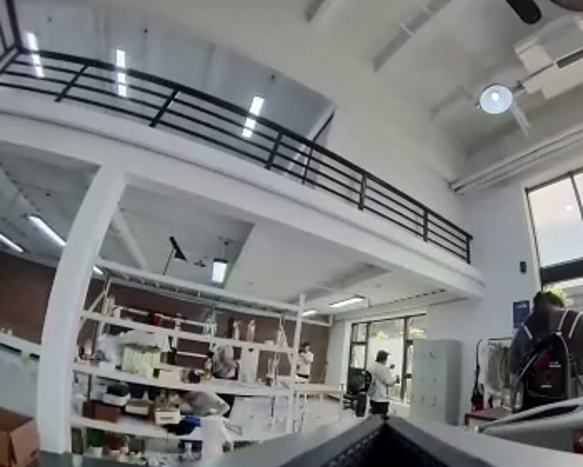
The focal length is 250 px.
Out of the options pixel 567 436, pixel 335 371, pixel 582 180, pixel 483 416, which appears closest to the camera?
pixel 567 436

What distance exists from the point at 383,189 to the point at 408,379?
13.378 feet

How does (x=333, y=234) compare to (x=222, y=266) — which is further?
(x=222, y=266)

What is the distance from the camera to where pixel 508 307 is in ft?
9.379

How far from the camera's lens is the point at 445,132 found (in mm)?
4603

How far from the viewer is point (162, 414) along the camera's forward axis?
1.852 m

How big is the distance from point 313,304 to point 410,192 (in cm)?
315.3

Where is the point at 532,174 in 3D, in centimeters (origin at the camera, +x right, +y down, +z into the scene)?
(407.9, -137.1, 322.2)

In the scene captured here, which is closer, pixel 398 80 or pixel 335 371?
pixel 398 80

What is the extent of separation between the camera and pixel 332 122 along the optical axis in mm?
3920

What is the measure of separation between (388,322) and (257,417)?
13.304 feet

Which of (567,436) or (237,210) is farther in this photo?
(237,210)

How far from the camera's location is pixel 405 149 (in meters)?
4.310

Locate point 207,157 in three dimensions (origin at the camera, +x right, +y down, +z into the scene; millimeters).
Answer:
(-799, -713, 2522)

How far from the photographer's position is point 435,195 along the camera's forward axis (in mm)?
4257

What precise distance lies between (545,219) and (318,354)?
553.0 cm

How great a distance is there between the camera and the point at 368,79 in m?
4.264

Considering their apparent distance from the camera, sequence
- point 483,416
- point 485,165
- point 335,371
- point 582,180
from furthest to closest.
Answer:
point 335,371 > point 485,165 > point 582,180 > point 483,416

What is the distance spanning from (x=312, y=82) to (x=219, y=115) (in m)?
1.654

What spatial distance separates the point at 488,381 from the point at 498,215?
3.070m

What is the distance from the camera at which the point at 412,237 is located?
3.123 meters

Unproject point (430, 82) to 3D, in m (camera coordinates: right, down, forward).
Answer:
(2.205, -2.857, 3.917)

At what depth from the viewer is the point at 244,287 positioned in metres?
5.939
